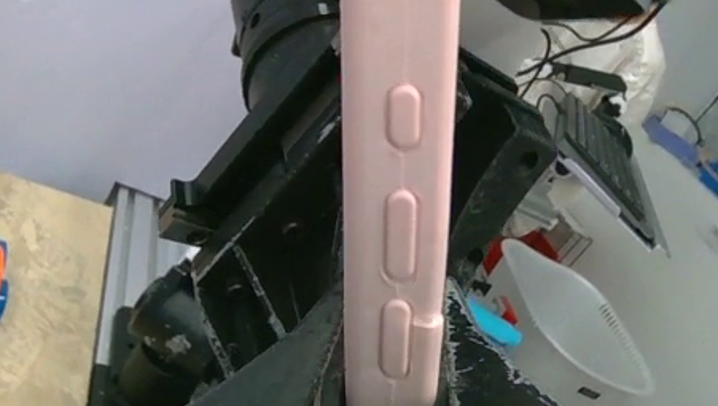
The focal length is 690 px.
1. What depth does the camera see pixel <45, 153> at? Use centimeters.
79.9 cm
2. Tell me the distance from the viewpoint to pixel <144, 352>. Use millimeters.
586 mm
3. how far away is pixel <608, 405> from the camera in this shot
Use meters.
1.149 m
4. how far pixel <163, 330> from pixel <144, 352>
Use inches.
2.5 in
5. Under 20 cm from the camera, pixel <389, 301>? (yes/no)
yes
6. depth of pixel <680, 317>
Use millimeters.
2550 mm
